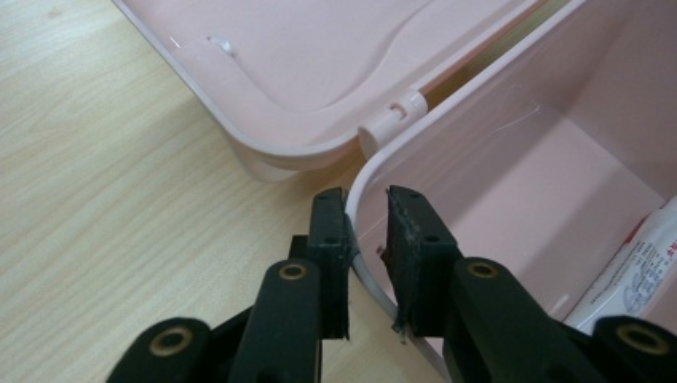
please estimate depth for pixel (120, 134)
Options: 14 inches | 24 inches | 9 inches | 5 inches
9 inches
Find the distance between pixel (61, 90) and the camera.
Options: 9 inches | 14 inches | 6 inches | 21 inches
9 inches
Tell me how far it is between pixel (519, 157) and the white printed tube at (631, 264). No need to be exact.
3 inches
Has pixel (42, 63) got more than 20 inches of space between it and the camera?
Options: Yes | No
No
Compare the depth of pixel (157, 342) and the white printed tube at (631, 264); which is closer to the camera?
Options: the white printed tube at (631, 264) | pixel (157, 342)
pixel (157, 342)
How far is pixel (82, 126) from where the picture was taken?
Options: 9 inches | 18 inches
9 inches
